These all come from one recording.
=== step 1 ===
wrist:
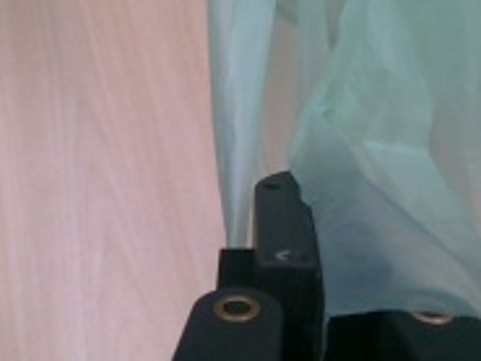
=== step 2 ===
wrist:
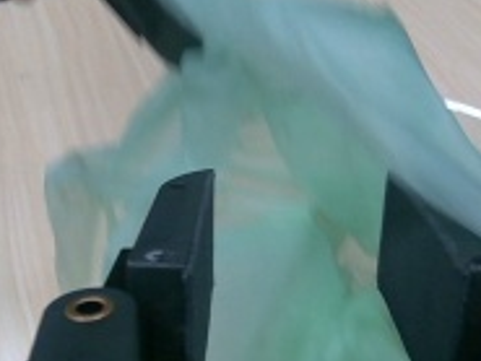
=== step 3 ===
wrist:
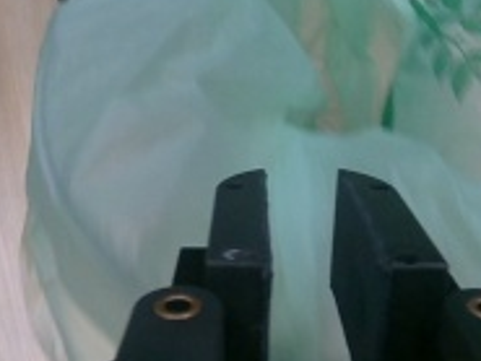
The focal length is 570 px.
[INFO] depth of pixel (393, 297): 7 cm
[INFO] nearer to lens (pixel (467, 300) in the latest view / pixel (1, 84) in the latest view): pixel (467, 300) in the latest view
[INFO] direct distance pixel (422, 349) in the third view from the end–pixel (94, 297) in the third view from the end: 22 cm
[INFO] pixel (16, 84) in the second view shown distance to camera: 44 cm
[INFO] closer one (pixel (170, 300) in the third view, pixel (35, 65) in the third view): pixel (170, 300) in the third view
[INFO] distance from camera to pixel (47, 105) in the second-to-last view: 42 cm
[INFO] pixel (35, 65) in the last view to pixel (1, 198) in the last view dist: 9 cm
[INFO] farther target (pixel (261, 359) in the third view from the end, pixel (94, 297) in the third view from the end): pixel (94, 297) in the third view from the end
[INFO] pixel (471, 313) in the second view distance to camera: 7 cm
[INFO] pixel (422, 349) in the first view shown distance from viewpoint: 7 cm
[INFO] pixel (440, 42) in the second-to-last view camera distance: 46 cm
